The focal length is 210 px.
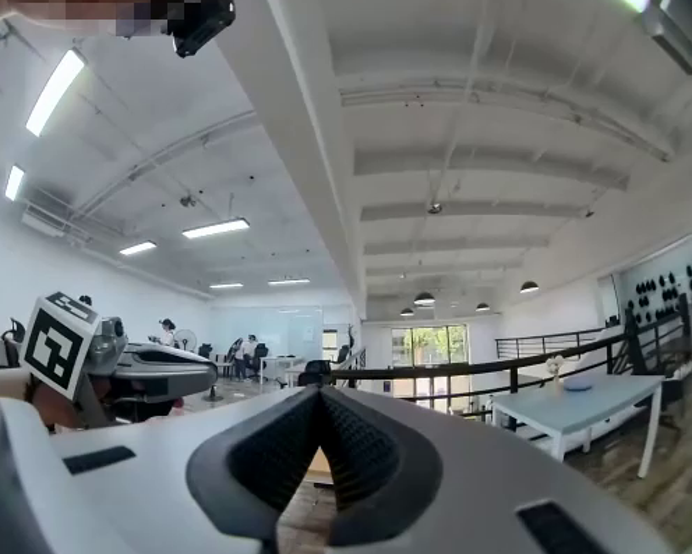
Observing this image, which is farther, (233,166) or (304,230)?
(304,230)

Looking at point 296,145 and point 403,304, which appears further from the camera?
point 403,304

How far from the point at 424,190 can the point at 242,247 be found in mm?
4994

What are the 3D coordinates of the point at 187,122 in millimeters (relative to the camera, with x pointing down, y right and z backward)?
(-1880, -1802, -1779)

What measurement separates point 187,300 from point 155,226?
315.0 cm

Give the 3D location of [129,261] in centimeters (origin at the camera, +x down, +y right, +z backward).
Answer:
(-52.6, -608.4, -420.2)

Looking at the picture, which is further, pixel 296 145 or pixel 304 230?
pixel 304 230

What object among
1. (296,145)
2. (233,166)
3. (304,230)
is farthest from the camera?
(304,230)

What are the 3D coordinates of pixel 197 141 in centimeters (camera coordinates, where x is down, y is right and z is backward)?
(-178.8, -185.4, -208.0)

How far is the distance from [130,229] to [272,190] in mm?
4335

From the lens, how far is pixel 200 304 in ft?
21.816

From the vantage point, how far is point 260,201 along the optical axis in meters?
3.822

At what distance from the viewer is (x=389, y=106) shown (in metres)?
2.118

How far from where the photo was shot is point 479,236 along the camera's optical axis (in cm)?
543.9

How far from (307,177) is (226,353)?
6700 millimetres

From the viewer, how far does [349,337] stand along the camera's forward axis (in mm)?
6244

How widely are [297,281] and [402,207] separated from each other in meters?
3.513

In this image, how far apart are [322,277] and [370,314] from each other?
207.1cm

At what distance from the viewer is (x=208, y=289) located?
21.439ft

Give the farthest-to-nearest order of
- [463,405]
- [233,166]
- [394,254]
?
1. [463,405]
2. [394,254]
3. [233,166]

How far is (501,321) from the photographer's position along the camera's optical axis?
6.221m

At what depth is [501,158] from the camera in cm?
272.7

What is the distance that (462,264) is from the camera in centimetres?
661.8
